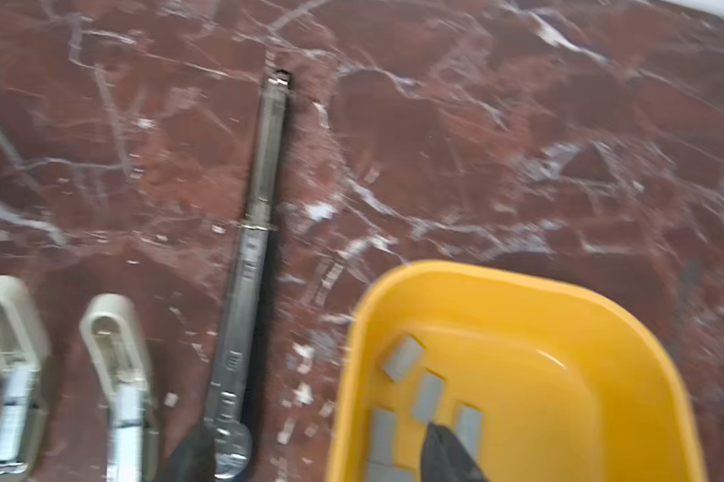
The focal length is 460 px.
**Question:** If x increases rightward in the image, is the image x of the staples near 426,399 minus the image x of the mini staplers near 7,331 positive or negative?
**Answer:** positive

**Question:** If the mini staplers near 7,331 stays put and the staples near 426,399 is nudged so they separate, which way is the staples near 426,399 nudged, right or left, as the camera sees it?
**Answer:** right

